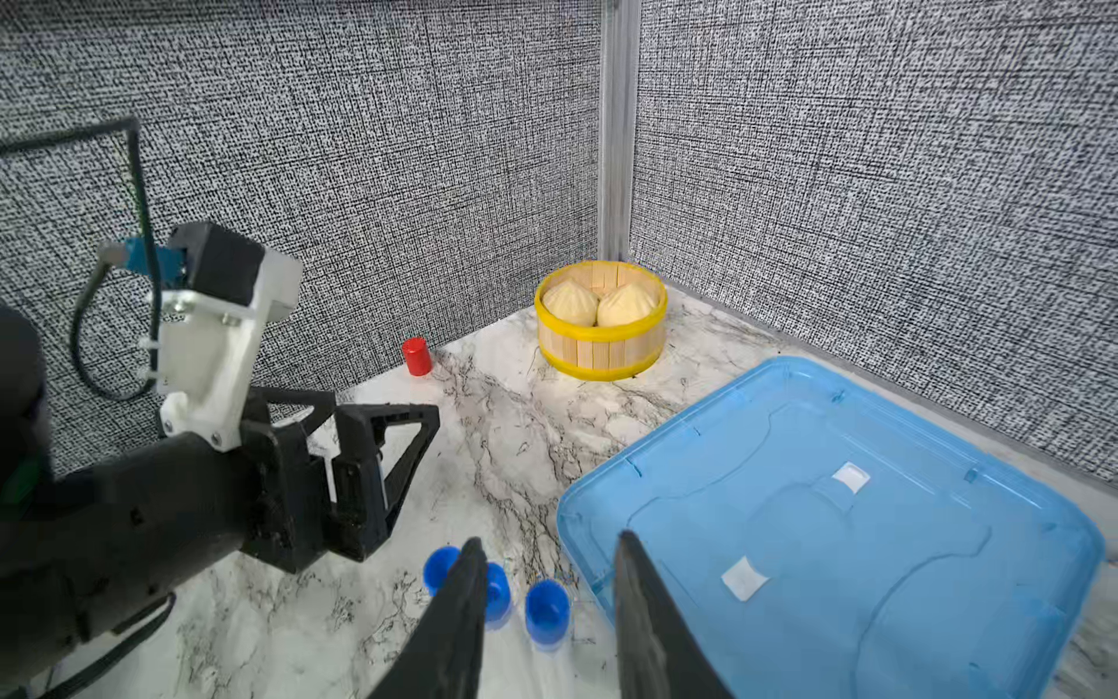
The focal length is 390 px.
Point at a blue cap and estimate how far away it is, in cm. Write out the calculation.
Position in the image: (545, 603)
Endpoints: (525, 612), (569, 612)
Apparent span = 569 - 525 = 44 px
Physical span ≈ 1.5 cm
Depth = focal length * physical span / apparent span = 390 * 1.5 / 44 = 13.3 cm
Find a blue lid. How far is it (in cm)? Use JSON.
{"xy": [867, 561], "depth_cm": 27.9}
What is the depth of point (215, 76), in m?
0.361
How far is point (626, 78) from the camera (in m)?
0.584
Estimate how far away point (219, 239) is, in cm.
16.9
